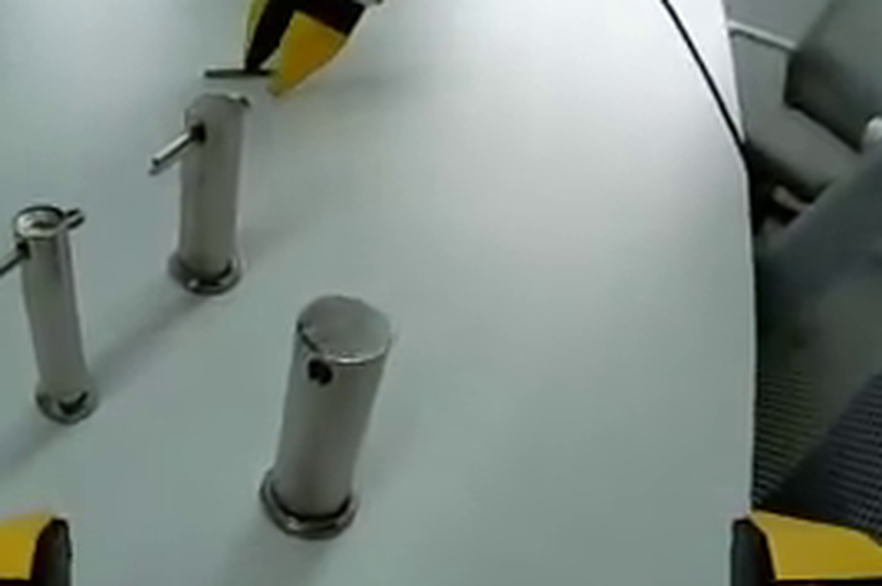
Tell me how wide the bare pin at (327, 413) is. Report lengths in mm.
19 mm.

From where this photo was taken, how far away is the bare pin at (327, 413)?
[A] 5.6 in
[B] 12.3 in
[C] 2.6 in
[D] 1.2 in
A

